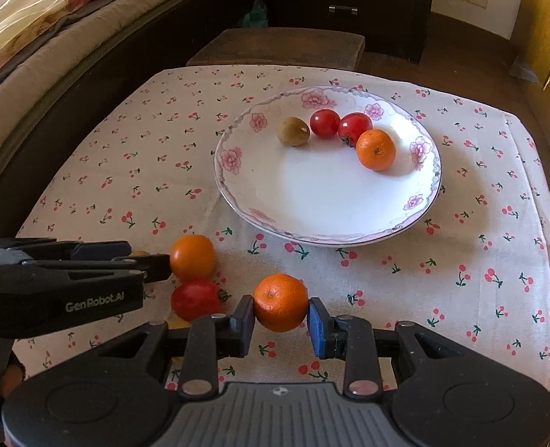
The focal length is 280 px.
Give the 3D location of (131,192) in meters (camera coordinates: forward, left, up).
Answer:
(0.262, 0.146, 0.033)

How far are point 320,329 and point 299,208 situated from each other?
5.15 inches

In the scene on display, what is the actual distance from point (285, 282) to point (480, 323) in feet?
0.498

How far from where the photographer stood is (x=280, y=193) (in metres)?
0.233

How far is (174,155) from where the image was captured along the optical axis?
285mm

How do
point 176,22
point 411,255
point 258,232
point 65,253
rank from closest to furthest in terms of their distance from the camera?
point 65,253 < point 411,255 < point 258,232 < point 176,22

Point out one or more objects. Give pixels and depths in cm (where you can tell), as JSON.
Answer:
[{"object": "dark stool", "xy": [277, 47], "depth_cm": 40.0}, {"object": "brown kiwi-like fruit", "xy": [293, 131], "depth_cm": 24.5}, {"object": "bed", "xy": [29, 49]}, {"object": "flowered white plate", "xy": [315, 201], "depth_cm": 22.5}, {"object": "tomato", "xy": [196, 299], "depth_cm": 17.4}, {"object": "cherry-print cloth", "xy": [467, 277], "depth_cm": 17.7}]

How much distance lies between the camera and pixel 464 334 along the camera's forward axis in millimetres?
157

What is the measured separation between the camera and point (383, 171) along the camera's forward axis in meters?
0.231

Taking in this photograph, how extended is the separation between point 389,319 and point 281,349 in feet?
0.249

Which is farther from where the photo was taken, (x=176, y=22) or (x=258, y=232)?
(x=176, y=22)

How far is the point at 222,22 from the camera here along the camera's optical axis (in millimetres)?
618

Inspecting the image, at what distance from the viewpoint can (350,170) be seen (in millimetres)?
238

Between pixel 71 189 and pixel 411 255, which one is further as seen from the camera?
pixel 71 189

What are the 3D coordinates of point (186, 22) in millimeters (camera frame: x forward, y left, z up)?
(497, 199, 453)

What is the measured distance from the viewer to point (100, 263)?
0.131 metres

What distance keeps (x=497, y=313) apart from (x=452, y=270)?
0.052 m

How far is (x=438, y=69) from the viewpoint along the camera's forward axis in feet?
2.494
